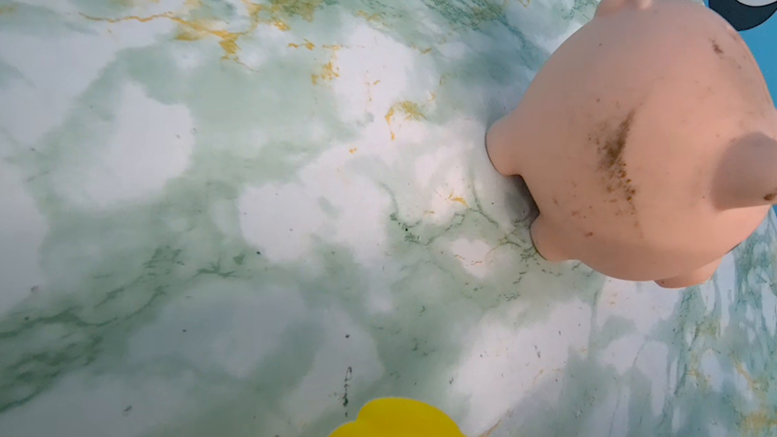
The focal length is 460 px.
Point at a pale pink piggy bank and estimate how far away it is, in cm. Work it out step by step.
Location: (647, 138)
Endpoints: (554, 53), (735, 245)
Apparent size = √((735 − 554)² + (245 − 53)²) = 264 px
Real size ≈ 10.1 cm
Distance from the camera = focal length × real size ÷ apparent size = 460 × 10.1 ÷ 264 = 17.6 cm
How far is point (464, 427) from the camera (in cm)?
17.5
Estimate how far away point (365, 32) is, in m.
0.183
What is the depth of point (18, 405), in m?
0.100
